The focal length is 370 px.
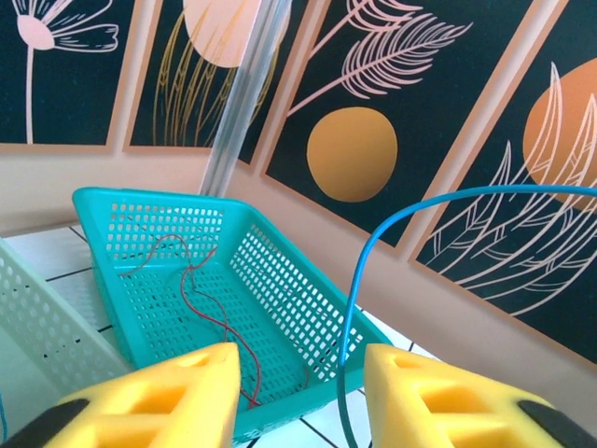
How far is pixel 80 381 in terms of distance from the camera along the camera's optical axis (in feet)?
1.001

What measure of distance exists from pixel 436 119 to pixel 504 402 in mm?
621

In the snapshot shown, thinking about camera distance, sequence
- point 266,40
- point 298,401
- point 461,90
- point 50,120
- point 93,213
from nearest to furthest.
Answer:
point 298,401 < point 93,213 < point 50,120 < point 461,90 < point 266,40

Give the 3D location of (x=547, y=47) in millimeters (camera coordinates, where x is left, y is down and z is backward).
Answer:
(-361, -258, -527)

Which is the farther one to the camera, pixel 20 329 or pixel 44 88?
pixel 44 88

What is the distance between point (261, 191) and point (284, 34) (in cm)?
31.3

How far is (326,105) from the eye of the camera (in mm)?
698

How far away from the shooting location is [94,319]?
1.330 ft

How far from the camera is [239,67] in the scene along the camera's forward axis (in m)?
0.727

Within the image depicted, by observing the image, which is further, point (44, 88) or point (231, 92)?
point (231, 92)

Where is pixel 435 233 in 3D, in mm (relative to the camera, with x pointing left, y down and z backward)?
(-242, 13, -644)

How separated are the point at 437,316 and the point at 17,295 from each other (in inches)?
24.11

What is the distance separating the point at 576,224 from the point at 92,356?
64.1 cm

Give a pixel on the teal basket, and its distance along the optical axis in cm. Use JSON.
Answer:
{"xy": [154, 197], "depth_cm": 49.6}

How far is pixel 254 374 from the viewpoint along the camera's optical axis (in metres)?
0.423

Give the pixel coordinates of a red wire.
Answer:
(223, 322)

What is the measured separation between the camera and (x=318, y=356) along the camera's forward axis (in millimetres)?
451

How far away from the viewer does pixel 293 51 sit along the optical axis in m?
0.708

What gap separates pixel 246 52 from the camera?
2.356 feet
